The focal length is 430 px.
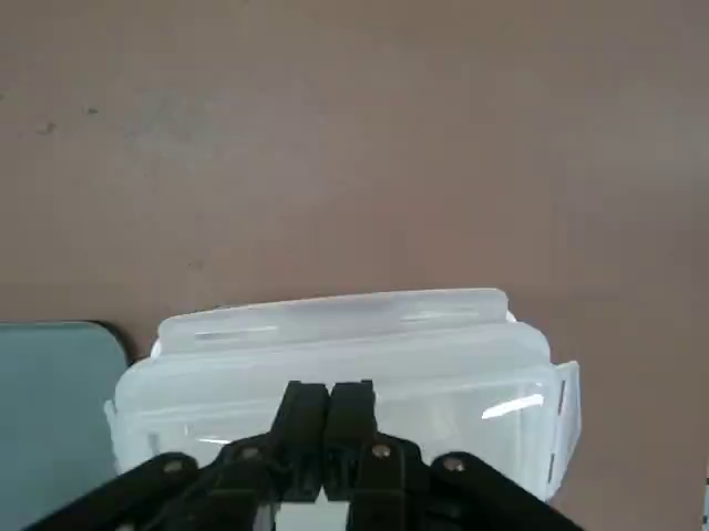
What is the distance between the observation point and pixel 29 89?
0.314 metres

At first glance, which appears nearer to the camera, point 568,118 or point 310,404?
point 310,404

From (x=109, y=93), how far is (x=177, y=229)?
4.43 inches

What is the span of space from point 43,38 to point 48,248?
15.4cm

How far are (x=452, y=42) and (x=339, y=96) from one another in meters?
0.102

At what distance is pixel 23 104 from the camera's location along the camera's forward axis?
314mm

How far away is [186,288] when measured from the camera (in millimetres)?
339

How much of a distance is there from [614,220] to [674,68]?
0.457ft

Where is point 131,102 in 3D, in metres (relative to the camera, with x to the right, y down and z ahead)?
(-0.172, -0.127, 0.322)

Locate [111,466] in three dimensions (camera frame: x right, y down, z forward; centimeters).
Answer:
(-19.5, 15.6, 33.6)

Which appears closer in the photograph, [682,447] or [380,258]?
[380,258]

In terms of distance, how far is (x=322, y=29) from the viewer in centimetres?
33.2

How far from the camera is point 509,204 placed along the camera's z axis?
0.361 meters

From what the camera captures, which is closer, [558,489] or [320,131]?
[320,131]

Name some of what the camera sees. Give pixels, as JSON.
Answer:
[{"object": "lid", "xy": [343, 364]}]

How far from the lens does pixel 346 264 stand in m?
0.351

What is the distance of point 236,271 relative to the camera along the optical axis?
342 mm

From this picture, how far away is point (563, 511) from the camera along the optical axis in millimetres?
396
